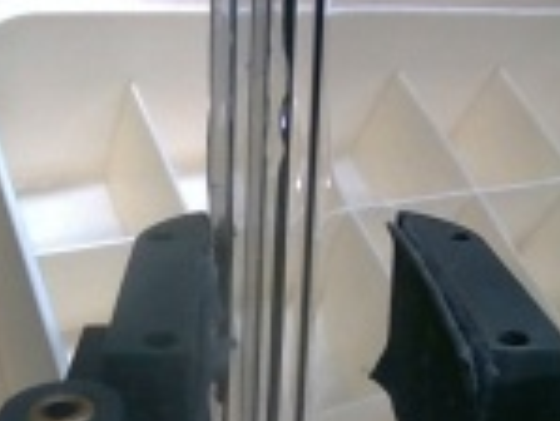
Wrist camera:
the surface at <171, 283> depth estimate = 8.9 centimeters
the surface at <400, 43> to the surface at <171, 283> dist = 25.0 centimeters
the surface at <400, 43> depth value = 32.1 centimeters
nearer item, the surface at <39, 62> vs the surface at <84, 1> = the surface at <39, 62>
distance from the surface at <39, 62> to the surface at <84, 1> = 12.9 centimeters
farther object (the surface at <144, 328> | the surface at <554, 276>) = the surface at <554, 276>
